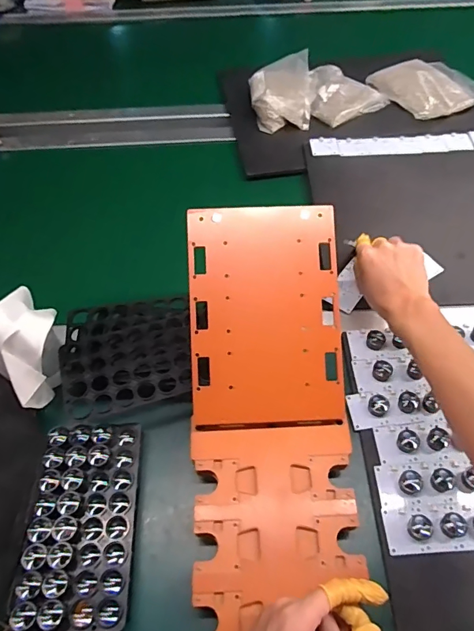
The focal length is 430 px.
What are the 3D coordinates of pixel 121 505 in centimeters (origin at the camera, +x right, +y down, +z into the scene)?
(-11.8, 19.6, 43.3)

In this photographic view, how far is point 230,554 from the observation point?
0.388m

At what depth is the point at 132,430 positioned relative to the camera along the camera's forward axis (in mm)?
482

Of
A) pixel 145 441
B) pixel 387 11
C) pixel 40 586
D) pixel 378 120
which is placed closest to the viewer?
pixel 40 586

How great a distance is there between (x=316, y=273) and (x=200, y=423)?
203 mm

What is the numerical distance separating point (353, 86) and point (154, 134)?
0.388 m

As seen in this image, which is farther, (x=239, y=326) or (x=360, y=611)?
(x=239, y=326)

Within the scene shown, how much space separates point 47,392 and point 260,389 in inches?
9.90

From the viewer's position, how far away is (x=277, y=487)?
424 mm

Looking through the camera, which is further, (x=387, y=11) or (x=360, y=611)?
(x=387, y=11)

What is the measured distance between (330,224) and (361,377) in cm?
18.7

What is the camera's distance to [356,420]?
0.490 meters

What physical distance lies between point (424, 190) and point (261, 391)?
0.568 m

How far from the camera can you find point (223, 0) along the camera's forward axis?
1.204 m

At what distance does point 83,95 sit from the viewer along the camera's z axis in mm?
1324

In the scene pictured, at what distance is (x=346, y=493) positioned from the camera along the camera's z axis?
0.416m

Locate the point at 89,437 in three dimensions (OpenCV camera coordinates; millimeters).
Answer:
(-157, 131, 455)

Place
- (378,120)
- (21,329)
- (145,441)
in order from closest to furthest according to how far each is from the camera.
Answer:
(21,329) < (145,441) < (378,120)

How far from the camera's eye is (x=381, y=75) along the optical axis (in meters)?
0.891

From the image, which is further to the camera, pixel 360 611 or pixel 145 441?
pixel 145 441

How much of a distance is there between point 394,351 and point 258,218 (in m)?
0.237

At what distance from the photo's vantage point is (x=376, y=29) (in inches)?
48.95

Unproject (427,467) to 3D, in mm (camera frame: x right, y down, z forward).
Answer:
(205, 165, 452)
